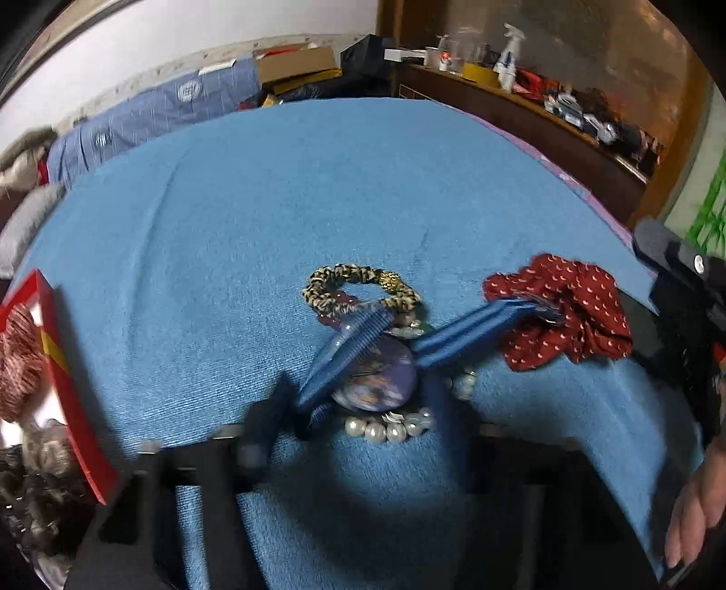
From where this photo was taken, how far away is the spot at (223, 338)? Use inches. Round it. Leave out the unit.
6
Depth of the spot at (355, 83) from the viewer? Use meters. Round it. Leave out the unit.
0.98
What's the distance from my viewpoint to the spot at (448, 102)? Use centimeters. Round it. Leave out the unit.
70
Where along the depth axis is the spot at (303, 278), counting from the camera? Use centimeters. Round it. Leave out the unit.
17
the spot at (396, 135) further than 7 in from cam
Yes
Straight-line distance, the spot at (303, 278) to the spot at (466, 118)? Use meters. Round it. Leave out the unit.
0.54
